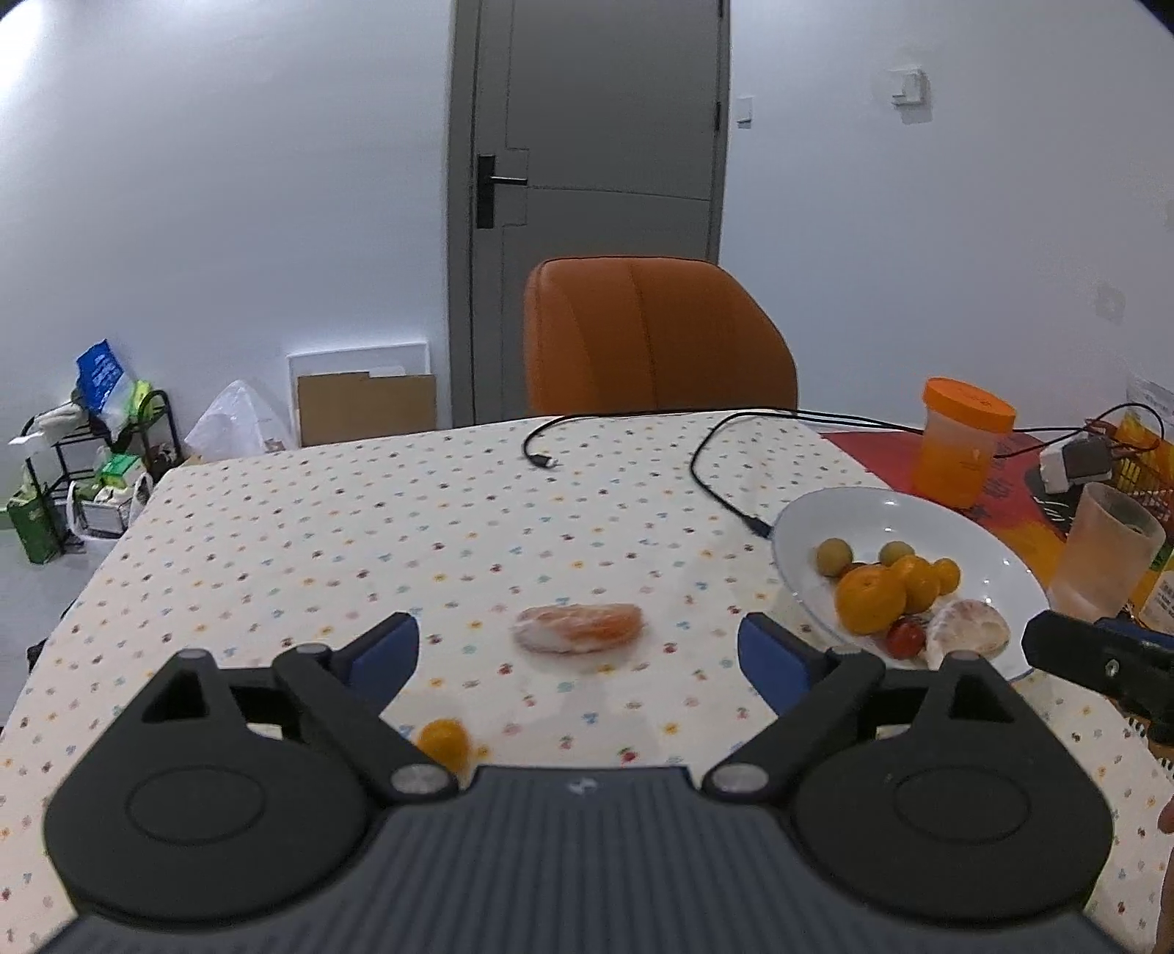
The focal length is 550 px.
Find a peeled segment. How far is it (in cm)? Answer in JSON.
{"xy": [580, 627], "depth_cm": 27.9}
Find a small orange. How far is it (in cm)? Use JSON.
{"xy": [442, 741], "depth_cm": 21.1}
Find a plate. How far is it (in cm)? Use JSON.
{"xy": [891, 514], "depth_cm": 37.2}
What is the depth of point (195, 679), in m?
0.074
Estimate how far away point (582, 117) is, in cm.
138.8
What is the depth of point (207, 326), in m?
1.381
